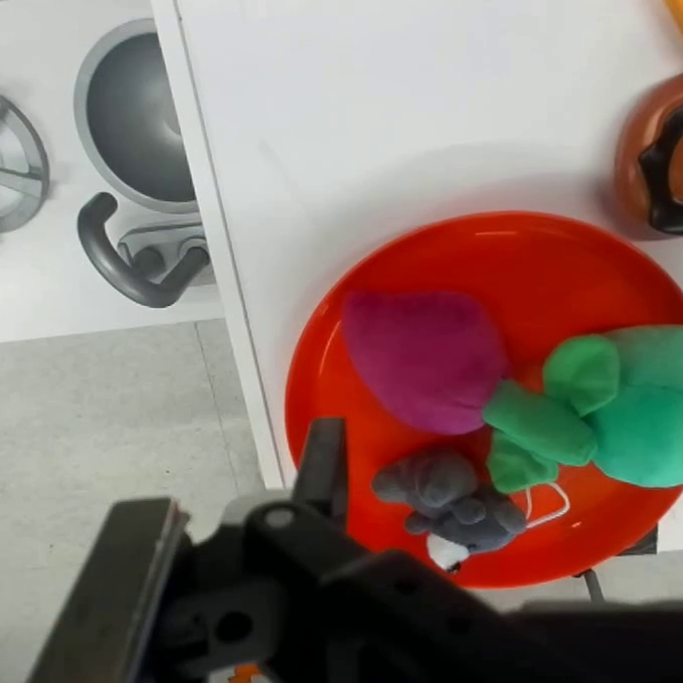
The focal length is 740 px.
the magenta plush grasp width = 2.4 inches
